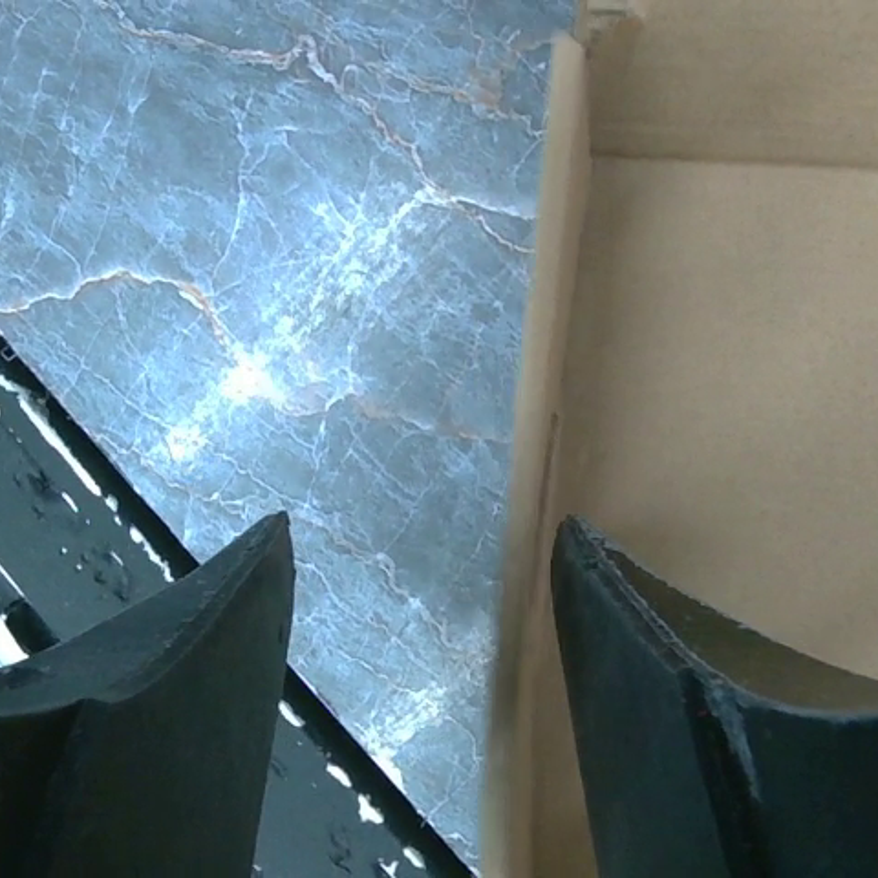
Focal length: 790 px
After going 8.3 centimeters forward, am I still short of the cardboard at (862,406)? Reply YES or NO.
=> NO
Side offset from my fingertips to the cardboard? I need it in cm. Use a full sentence.
=> The TCP must translate sideways to align with the cardboard, by 9.7 centimeters right.
